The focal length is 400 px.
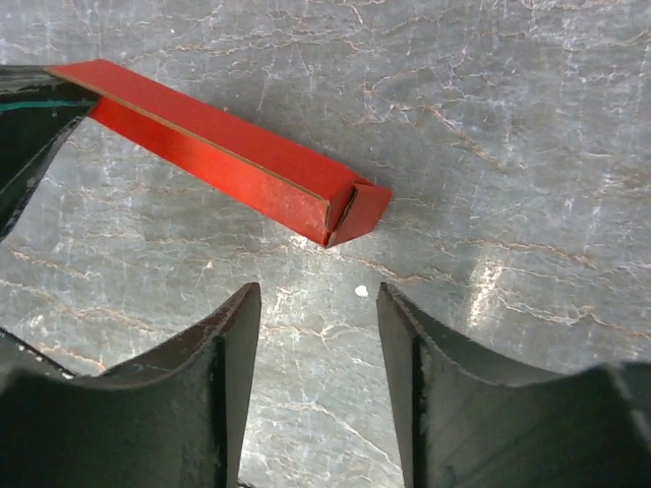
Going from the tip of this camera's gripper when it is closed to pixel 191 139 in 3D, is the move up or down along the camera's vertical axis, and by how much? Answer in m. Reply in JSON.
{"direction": "up", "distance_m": 0.060}

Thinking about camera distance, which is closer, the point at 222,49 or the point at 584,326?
the point at 584,326

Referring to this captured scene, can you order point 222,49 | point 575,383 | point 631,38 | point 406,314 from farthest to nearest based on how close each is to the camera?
1. point 222,49
2. point 631,38
3. point 406,314
4. point 575,383

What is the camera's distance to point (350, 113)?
218 mm

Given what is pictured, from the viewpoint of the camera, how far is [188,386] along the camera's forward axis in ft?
0.241

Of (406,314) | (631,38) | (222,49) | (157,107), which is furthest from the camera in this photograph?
(222,49)

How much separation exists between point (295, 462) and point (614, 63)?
0.272 metres

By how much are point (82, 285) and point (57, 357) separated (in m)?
0.064

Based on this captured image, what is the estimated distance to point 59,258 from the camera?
289 mm

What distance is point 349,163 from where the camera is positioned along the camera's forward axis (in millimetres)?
220

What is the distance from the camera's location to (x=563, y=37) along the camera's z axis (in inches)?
7.31

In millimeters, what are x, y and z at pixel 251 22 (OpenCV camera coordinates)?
(-42, -130, 231)

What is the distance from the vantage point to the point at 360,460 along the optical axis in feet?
0.759

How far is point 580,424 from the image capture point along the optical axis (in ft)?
0.134

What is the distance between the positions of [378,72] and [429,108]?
0.111ft

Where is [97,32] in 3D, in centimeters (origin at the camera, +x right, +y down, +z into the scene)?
(-15.2, -14.3, 26.4)

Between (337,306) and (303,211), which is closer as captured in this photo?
(303,211)

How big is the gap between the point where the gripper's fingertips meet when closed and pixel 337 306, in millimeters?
82

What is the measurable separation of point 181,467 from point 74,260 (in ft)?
0.866

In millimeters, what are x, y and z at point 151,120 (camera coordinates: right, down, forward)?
(-70, -51, 161)

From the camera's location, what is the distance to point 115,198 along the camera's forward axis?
26.9 centimetres

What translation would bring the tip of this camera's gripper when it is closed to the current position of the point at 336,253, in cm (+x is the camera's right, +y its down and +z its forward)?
(0.9, -1.3, 7.7)

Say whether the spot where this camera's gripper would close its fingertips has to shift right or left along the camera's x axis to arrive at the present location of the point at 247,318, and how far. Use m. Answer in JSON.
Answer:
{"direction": "left", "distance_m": 0.022}

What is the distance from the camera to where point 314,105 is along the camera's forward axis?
223mm

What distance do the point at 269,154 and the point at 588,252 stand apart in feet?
0.525

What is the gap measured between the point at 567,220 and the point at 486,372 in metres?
0.155

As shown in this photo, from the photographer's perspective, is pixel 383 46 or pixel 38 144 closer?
pixel 38 144
